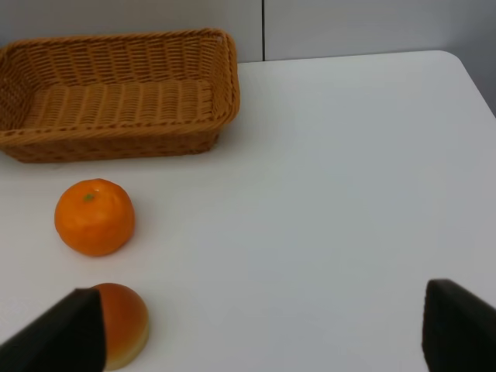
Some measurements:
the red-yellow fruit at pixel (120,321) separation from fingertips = 263 mm
